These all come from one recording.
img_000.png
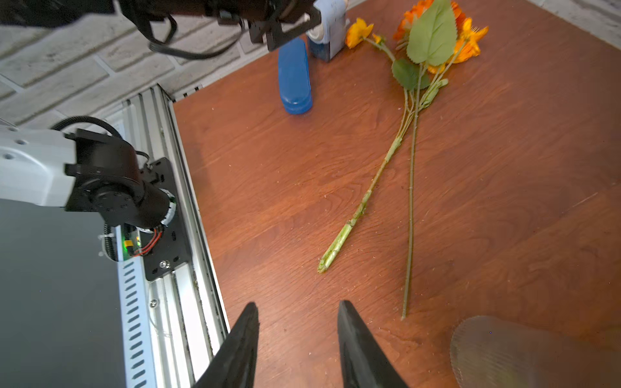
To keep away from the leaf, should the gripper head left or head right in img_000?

Left.

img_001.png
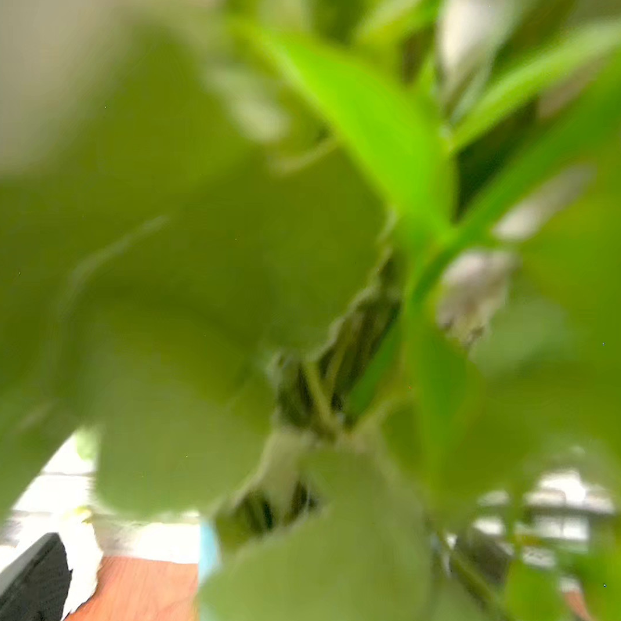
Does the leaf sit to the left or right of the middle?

Right.

